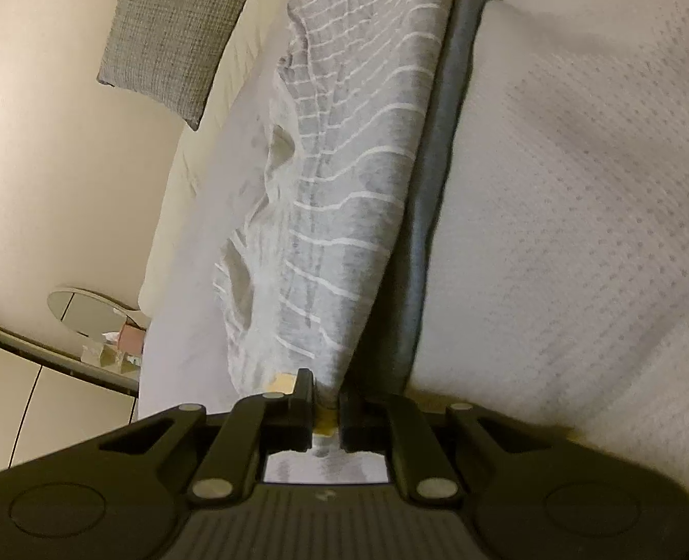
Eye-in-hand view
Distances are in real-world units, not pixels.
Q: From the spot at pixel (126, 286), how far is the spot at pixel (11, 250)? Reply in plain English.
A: 0.63 m or so.
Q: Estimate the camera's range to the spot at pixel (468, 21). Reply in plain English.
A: That's 0.13 m.
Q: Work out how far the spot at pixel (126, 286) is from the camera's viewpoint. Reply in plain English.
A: I'd say 1.43 m.
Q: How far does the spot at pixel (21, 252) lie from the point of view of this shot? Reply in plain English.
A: Approximately 1.24 m.
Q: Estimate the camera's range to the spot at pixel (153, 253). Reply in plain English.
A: It's about 1.22 m away.
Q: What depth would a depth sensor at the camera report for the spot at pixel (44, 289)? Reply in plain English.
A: Somewhere near 1.39 m.
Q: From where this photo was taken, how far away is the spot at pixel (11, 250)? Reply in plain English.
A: Close to 1.23 m.
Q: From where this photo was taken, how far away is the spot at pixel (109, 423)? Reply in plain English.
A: About 1.61 m from the camera.
